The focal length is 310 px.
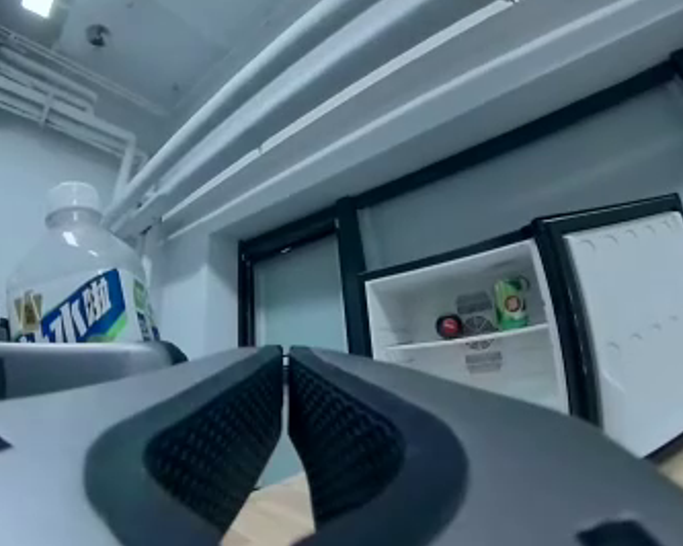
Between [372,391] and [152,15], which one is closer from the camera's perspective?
[372,391]

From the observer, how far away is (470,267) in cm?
67.6

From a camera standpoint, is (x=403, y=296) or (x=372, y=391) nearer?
(x=372, y=391)

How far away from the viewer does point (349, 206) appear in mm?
1627

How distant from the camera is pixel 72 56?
1.575 metres

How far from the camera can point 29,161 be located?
1586 mm

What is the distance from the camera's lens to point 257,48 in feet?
5.659

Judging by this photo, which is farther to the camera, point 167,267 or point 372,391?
point 167,267

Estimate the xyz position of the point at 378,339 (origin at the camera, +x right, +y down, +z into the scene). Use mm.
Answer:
(85, 153, 732)

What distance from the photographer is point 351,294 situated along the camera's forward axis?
1.535 meters

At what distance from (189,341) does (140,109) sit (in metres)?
2.237

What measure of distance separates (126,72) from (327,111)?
217.9cm

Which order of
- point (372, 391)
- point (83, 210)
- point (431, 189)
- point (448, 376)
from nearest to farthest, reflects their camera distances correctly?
point (372, 391) < point (83, 210) < point (448, 376) < point (431, 189)

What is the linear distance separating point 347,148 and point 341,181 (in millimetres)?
168

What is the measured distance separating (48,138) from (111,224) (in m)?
0.963

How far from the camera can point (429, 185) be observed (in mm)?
1458

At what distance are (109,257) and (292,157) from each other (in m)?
1.517

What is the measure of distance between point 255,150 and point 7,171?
6.722 ft

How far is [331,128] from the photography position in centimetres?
135.1

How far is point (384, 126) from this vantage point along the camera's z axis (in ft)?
4.038

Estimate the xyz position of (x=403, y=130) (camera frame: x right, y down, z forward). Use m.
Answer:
(0.266, -0.567, 1.172)

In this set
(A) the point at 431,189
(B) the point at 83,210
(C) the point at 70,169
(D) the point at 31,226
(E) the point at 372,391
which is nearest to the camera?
(E) the point at 372,391

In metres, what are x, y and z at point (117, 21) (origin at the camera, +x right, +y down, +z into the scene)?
(-1.663, -1.831, 1.440)
